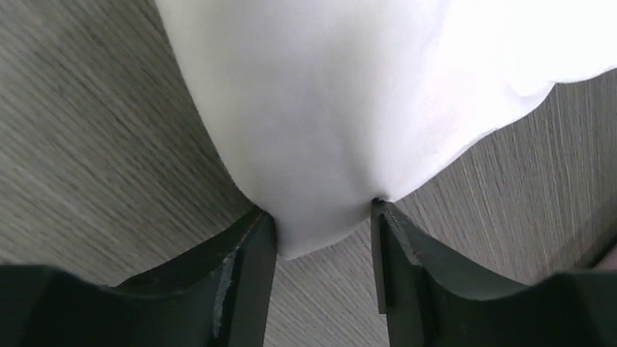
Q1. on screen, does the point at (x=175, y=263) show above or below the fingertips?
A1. below

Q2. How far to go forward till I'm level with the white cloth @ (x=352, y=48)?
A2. 3.0 cm

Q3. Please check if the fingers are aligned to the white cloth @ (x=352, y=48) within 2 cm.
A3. no

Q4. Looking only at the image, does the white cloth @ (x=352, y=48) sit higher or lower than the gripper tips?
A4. higher

